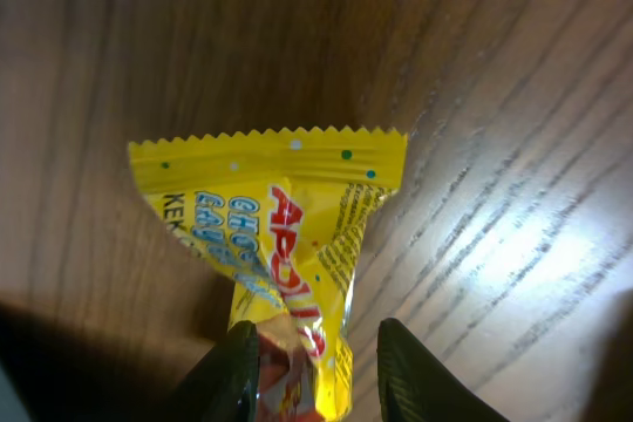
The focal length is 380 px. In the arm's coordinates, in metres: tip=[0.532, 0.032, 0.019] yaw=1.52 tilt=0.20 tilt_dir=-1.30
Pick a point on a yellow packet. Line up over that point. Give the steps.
Yellow packet: pixel (265, 198)
Where the gripper would land: (312, 349)
Offset right in the picture ≈ -0.010 m
Offset up in the picture ≈ 0.040 m
Picture right, in the arm's axes = (cos(yaw), sin(yaw)) = (cos(1.52), sin(1.52)) = (0.051, 0.999)
Picture up, in the arm's axes = (-sin(yaw), cos(yaw)) = (-0.999, 0.051)
Move = offset right × picture right + offset up × picture up = -0.010 × (0.051, 0.999) + 0.040 × (-0.999, 0.051) = (-0.040, -0.008) m
Target = tip + move = (0.532, 0.032) + (-0.040, -0.008) = (0.492, 0.024) m
Length of the move = √((-0.040)² + (-0.008)²) = 0.041 m
Lined up before moving (within 0.02 m)? 0.041 ≥ 0.02, so no
